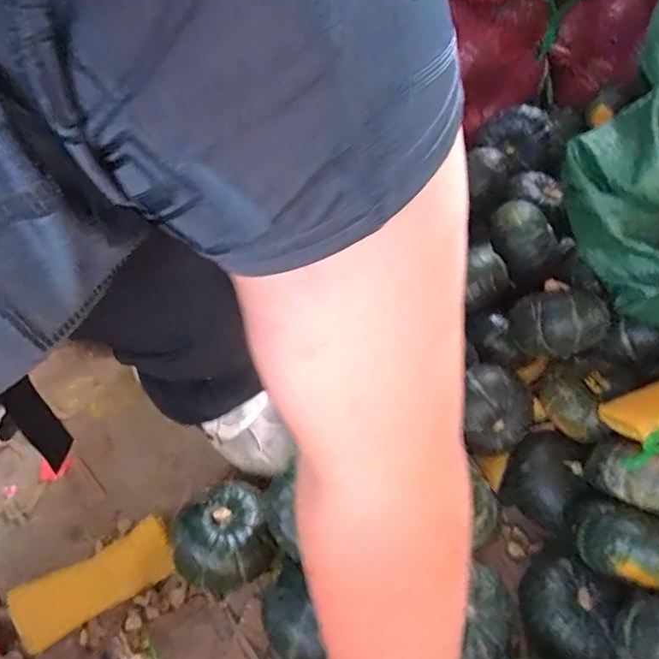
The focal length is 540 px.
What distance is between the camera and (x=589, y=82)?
82.4 cm

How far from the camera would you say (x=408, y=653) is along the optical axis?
0.244 meters

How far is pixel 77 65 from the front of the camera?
4.83 inches

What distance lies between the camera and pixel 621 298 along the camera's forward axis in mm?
547

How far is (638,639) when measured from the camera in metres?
0.397

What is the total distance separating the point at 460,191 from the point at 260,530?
0.392 meters

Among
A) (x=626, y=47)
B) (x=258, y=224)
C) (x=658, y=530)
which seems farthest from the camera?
(x=626, y=47)

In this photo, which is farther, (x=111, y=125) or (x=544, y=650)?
(x=544, y=650)

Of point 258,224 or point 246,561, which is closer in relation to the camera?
point 258,224

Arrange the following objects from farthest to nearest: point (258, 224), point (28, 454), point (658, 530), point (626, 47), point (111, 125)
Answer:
point (626, 47) → point (28, 454) → point (658, 530) → point (258, 224) → point (111, 125)

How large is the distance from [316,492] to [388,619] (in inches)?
2.60

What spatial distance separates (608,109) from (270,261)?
818 millimetres

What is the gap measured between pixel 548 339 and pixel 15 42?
514mm

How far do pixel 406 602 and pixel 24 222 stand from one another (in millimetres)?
212

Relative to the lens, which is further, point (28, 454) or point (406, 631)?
point (28, 454)

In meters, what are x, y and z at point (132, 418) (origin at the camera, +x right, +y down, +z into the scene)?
(-0.231, 0.105, 0.625)

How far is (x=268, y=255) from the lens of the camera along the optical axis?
16.8 cm

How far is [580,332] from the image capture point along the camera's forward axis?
527 mm

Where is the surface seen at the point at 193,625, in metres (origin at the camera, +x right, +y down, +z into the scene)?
(-0.125, 0.273, 0.493)

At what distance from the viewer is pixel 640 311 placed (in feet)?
1.757

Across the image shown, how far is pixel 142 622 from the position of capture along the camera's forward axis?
0.487 metres

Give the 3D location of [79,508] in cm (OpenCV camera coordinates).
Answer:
(-26.3, 18.8, 55.9)

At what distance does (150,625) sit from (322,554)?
1.075ft
